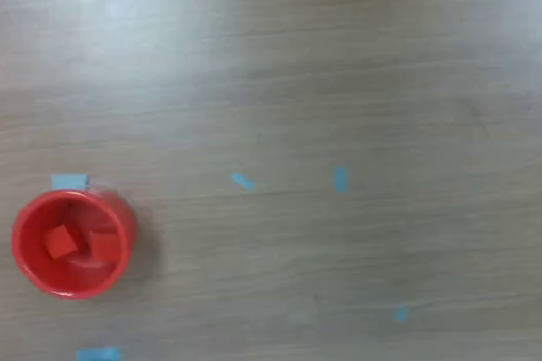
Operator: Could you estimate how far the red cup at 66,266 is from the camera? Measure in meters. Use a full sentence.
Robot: The red cup at 66,266 appears at a camera distance of 0.586 m.
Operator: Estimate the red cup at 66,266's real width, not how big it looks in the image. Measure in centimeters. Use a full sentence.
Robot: Side to side, the width of the red cup at 66,266 is about 9.7 cm.
